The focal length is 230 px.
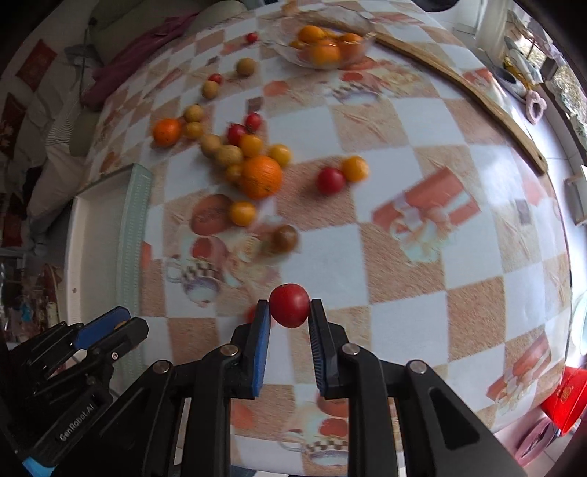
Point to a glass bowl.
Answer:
(361, 25)

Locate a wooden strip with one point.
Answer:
(476, 99)

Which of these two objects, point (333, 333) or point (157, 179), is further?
point (157, 179)

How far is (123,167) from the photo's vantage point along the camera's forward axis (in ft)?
0.699

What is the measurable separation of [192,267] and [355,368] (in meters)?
0.180

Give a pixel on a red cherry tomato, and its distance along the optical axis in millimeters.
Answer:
(290, 305), 106 millimeters

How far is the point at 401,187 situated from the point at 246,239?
138 millimetres

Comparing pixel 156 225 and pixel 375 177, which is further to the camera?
pixel 156 225

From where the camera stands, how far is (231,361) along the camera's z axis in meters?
0.070

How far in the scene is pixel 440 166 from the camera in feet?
0.511

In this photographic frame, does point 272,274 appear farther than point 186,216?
No

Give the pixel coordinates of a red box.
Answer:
(565, 399)

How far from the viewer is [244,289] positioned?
0.611 feet

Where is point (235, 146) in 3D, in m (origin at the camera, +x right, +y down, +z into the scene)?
(-0.049, -0.096, 0.189)

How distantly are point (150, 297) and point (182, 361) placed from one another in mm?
78

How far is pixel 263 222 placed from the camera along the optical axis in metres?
0.190

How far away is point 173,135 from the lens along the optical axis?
0.714 feet

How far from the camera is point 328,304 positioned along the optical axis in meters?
0.167

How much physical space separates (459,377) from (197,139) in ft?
1.176

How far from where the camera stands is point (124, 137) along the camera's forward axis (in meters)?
0.284

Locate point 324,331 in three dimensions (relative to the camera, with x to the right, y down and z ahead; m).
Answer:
(0.015, 0.033, 0.087)
